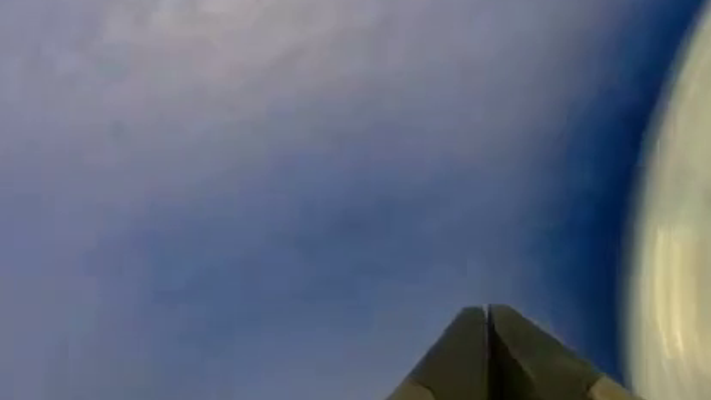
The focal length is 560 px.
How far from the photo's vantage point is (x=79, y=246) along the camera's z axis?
0.482 feet

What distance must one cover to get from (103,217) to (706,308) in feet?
0.521

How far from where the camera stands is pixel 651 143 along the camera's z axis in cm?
14.7

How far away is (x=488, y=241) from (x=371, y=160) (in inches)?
1.52

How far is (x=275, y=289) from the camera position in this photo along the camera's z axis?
15.1cm

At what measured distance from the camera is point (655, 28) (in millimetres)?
144

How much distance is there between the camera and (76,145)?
0.143 metres

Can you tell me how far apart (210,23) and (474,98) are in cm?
6.8

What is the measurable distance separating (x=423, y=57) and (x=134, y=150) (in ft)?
0.245

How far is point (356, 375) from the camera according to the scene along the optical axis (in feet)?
0.505

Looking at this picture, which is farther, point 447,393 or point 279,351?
point 279,351

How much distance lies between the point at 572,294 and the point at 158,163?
0.116 metres

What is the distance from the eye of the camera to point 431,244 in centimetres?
14.9

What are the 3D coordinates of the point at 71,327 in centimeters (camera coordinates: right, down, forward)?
(-7.1, 3.2, 14.9)

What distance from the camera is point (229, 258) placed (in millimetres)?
150

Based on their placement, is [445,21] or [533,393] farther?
[445,21]

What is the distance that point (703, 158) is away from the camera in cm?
13.9

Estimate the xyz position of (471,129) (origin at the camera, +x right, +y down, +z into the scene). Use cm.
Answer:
(3.1, -1.8, 14.5)

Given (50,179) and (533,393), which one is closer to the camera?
(533,393)

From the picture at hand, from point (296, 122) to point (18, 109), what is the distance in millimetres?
63

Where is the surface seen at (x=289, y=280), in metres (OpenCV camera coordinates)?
(-0.017, 0.022, 0.151)
